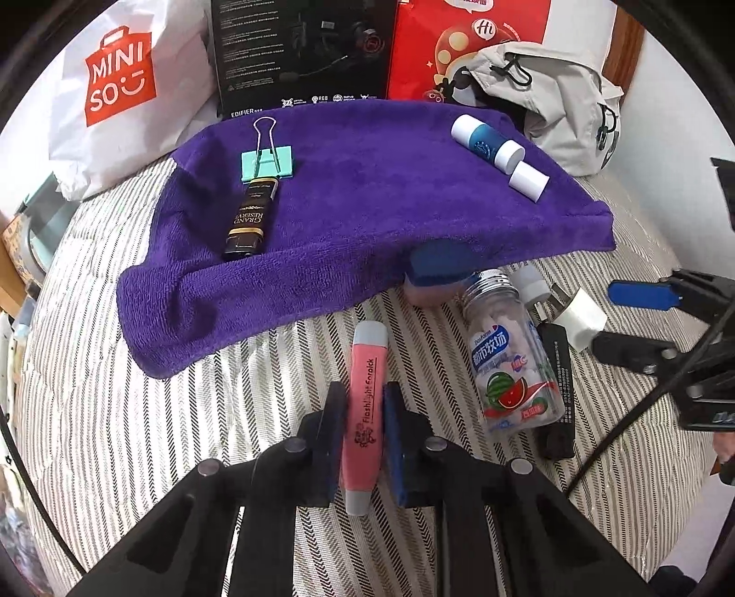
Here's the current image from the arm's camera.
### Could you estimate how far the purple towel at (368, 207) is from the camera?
Its depth is about 0.184 meters.

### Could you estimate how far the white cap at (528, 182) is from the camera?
Its depth is about 0.197 meters.

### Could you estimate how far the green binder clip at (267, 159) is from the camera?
Its depth is about 0.188 meters.

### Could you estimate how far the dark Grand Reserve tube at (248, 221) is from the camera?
Its depth is about 0.159 meters.

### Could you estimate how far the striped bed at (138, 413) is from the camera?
Its depth is about 0.111 meters.

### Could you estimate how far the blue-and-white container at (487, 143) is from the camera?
Its depth is about 0.217 meters.

